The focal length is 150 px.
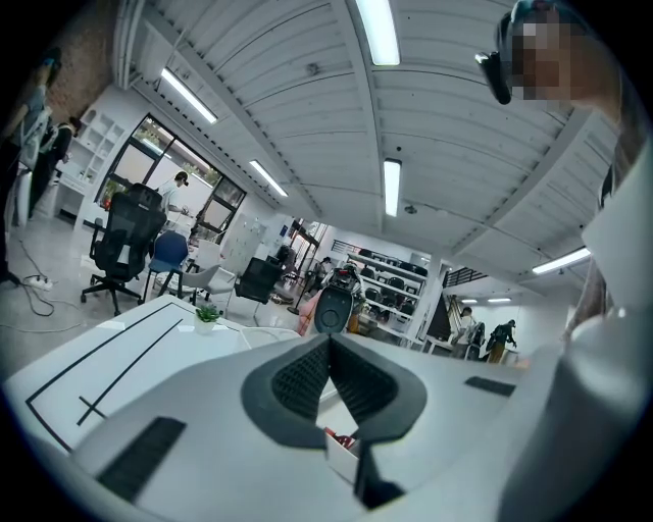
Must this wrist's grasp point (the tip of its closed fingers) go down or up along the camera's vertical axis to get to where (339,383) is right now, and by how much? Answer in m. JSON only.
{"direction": "down", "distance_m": 0.031}

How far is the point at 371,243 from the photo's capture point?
173.08 inches

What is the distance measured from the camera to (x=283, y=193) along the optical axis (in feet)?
10.682

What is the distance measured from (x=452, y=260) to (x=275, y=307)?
430.4cm

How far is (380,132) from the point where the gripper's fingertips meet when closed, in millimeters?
2097

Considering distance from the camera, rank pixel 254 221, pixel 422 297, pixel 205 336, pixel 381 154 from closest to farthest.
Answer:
pixel 205 336 < pixel 381 154 < pixel 422 297 < pixel 254 221

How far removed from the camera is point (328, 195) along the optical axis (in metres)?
3.410

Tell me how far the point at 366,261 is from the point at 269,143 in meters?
3.086

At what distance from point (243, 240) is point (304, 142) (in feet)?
9.795

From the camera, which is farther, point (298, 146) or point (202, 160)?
point (202, 160)

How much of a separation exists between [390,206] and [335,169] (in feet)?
3.788

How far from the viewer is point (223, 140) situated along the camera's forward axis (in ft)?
8.041

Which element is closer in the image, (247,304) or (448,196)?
(448,196)

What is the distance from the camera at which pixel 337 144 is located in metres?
1.921

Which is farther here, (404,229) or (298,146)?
(404,229)

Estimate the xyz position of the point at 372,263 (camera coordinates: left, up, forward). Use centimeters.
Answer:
(-102.1, -8.7, 339.7)

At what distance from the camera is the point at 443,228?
2.648m

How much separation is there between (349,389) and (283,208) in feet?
15.876

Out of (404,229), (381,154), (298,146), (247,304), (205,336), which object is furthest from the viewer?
(404,229)

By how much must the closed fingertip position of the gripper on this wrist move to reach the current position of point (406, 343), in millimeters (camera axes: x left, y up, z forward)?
(-1661, -1716, 2714)

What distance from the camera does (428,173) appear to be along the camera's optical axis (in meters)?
1.713

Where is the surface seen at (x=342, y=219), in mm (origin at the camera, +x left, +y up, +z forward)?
(-407, 1117, 4196)

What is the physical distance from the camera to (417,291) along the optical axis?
3052 millimetres

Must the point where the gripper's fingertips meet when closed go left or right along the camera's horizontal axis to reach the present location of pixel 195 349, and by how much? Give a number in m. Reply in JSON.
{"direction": "left", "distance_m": 0.328}

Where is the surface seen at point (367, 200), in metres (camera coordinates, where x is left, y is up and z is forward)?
(-0.818, 1.214, 2.973)

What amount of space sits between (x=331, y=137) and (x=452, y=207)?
2.161 metres

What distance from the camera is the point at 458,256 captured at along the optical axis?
10.060 ft
